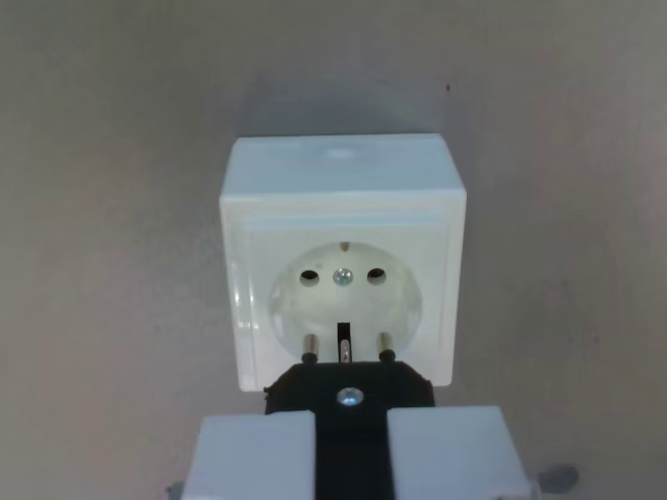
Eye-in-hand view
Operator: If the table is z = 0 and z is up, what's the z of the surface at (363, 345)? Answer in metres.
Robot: 0.041
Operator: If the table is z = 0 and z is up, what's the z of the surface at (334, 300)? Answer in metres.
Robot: 0.036
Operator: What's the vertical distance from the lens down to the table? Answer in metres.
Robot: 0.189
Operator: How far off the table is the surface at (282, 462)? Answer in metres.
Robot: 0.117
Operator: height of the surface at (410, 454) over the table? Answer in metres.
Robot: 0.116
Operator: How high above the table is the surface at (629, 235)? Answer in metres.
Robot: 0.000
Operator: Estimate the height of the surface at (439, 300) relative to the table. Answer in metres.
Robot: 0.049
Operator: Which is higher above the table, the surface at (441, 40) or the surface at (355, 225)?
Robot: surface at (355, 225)
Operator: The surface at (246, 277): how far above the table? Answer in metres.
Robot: 0.048
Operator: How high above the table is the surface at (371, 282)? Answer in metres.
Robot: 0.036
